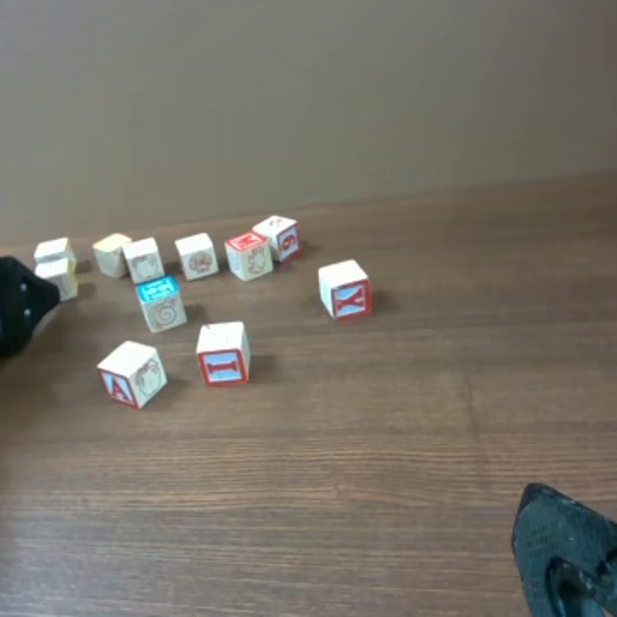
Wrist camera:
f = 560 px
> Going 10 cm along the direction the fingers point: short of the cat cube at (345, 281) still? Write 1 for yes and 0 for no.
1
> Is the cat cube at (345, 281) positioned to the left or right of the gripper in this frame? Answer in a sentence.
Relative to the end effector, the cat cube at (345, 281) falls on the right.
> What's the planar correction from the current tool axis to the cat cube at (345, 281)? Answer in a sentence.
The alignment correction needed for the cat cube at (345, 281) in the gripper's frame is 6.9 cm to the right and 7.9 cm down.
